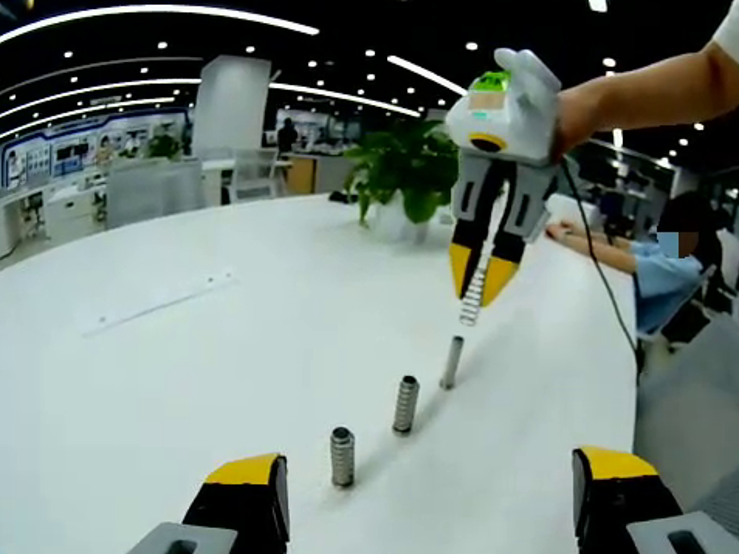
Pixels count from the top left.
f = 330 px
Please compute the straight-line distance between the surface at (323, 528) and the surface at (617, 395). 36.5 centimeters
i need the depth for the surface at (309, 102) 573.5 centimeters
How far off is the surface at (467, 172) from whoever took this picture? 26.5 centimeters
